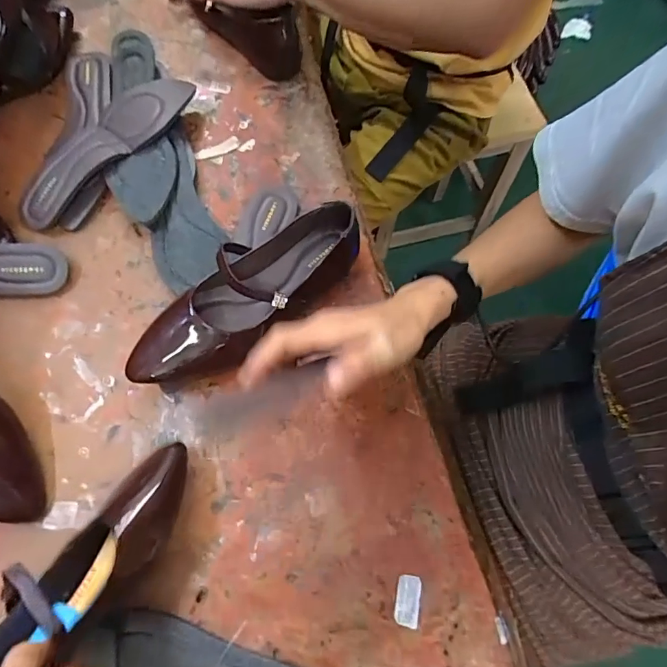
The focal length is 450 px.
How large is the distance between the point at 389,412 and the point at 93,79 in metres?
0.55

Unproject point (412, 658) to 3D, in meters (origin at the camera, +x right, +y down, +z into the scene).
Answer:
(0.067, 0.276, 0.384)

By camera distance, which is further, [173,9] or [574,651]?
[173,9]

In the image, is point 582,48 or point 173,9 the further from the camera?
point 582,48

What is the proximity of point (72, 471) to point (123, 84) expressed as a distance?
0.45 meters

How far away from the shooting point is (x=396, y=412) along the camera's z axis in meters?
0.45

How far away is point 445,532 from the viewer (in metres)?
0.42

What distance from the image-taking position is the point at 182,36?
2.011 feet

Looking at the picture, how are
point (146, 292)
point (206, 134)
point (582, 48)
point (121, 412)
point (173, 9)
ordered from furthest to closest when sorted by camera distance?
point (582, 48), point (173, 9), point (206, 134), point (146, 292), point (121, 412)

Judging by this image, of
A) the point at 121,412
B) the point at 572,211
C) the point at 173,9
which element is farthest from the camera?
the point at 173,9

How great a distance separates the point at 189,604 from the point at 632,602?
40.7 centimetres

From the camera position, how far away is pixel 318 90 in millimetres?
595

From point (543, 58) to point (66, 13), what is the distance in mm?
1084

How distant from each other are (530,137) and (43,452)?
0.90 m

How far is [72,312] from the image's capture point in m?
0.47

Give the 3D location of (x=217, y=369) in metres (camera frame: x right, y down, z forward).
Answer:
(-0.112, 0.035, 0.437)

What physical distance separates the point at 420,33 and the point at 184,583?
0.55 meters

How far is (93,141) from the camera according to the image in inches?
20.06

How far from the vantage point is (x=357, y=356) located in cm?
31.5

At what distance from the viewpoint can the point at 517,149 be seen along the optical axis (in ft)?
2.83

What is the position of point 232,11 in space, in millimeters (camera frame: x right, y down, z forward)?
(-122, -391, 549)

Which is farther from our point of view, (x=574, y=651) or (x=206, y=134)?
(x=206, y=134)

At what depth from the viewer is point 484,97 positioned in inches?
25.96
